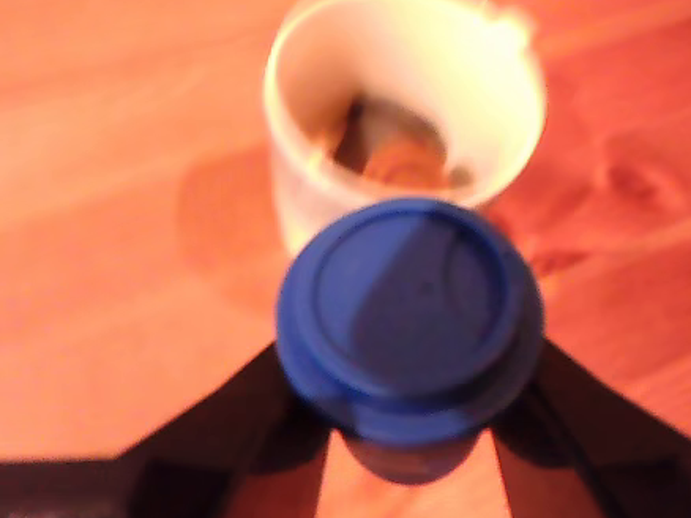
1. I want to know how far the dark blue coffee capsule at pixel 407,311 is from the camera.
Roughly 94 millimeters
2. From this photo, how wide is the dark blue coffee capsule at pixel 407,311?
Roughly 34 millimeters
